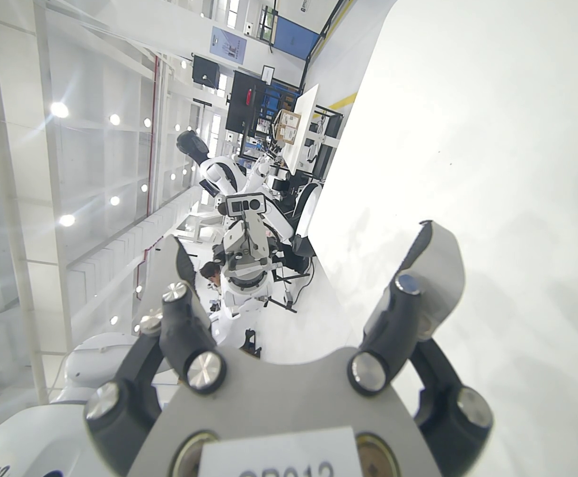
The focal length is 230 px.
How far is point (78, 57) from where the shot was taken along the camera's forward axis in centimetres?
337.2

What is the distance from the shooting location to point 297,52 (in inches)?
156.65

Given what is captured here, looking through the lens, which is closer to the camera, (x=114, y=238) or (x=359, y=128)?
(x=359, y=128)

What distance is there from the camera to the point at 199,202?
606.0 cm

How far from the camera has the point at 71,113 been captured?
3.466 metres

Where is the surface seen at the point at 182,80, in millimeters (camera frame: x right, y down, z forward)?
(-2671, -4026, 5178)

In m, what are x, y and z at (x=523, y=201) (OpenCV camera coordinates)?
(0.190, -0.031, 0.167)

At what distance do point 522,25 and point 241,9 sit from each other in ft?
20.741

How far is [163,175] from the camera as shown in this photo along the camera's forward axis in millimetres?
5756

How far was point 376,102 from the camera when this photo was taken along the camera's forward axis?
1.356 ft

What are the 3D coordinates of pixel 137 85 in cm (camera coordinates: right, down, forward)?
(-333.6, -340.5, 454.3)

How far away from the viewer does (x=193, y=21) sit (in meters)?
3.655

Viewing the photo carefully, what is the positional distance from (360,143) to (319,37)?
14.959 ft

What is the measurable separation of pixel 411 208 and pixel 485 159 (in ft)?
0.305

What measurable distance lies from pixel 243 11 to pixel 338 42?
3.129 m

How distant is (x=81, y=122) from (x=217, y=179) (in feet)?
12.647

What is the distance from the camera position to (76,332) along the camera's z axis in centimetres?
413.8

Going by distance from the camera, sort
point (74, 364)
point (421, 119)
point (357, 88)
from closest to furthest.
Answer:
1. point (421, 119)
2. point (74, 364)
3. point (357, 88)

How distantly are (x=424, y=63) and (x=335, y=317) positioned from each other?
1.824 metres

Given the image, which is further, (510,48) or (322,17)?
(322,17)

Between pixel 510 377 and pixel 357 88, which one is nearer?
pixel 510 377

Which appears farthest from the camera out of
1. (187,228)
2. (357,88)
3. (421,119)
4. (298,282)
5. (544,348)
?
(187,228)

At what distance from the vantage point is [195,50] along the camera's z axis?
3.891 m
